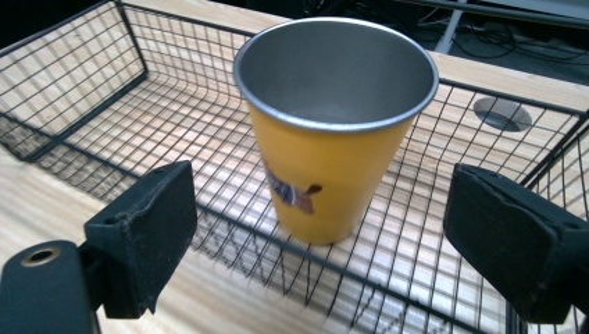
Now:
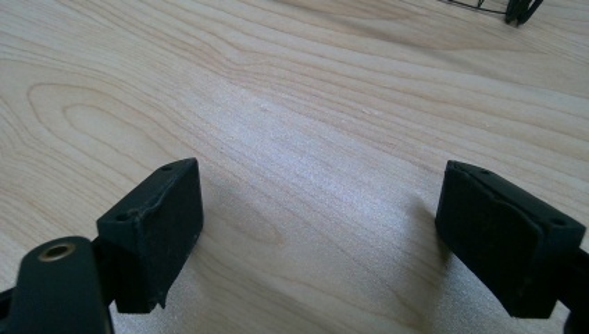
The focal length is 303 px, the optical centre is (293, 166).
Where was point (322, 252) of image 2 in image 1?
out of view
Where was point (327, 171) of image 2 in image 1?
out of view
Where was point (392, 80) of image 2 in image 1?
out of view
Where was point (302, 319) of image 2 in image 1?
out of view
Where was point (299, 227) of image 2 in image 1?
out of view
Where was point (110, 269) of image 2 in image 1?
on the gripper
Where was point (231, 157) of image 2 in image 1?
out of view
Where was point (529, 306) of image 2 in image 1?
on the gripper
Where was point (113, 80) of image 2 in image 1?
out of view
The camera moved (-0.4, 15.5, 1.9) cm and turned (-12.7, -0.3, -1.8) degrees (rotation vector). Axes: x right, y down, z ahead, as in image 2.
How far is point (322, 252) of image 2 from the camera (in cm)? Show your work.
Match in image 1: out of view, so can't triangulate
Depth: about 9.7 cm
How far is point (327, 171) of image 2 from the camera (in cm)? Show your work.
Match in image 1: out of view, so can't triangulate
Depth: about 11.1 cm
